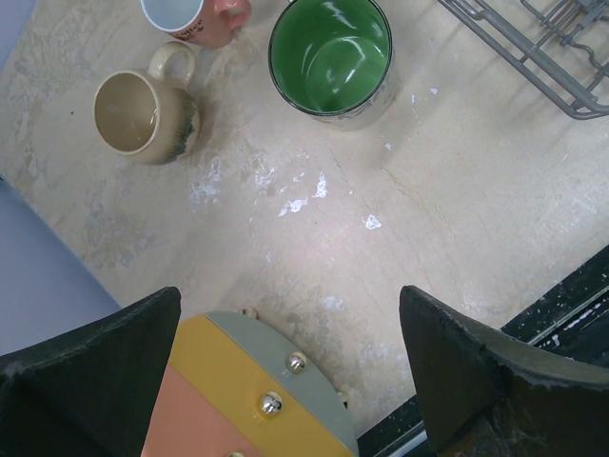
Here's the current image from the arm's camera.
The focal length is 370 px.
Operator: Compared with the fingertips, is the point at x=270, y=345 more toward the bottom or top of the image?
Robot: Bottom
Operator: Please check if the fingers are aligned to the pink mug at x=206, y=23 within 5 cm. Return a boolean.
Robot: False
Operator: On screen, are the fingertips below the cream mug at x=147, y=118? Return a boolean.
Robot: True
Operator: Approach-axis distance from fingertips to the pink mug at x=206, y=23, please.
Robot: Roughly 12.3 in
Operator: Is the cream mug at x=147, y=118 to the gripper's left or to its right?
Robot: Left
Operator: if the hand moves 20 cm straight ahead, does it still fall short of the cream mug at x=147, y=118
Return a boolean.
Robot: True
